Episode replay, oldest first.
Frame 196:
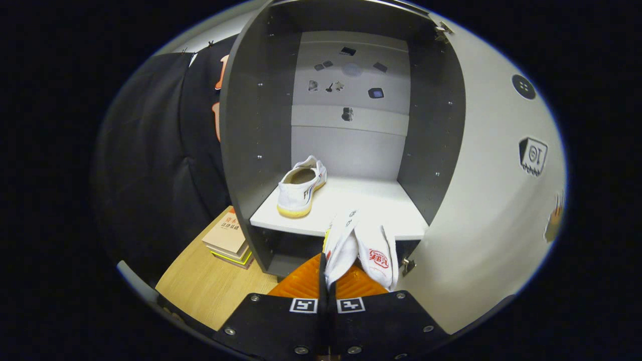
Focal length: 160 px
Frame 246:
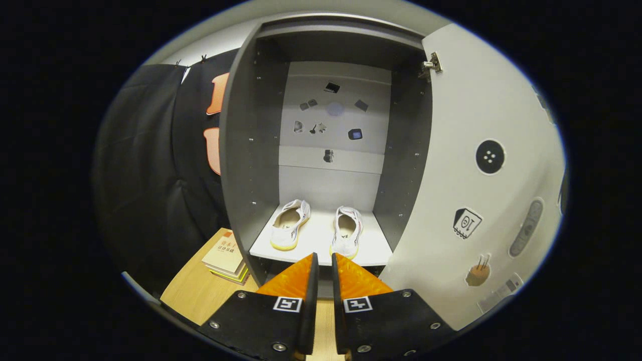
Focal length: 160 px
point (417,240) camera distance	229 mm
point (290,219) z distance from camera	387 mm
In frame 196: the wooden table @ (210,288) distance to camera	317 mm
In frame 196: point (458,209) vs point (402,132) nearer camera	point (458,209)
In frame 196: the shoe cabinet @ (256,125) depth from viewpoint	260 mm
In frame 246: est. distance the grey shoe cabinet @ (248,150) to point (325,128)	282 mm
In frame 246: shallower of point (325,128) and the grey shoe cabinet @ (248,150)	the grey shoe cabinet @ (248,150)
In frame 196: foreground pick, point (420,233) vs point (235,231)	point (420,233)
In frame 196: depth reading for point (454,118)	189 mm
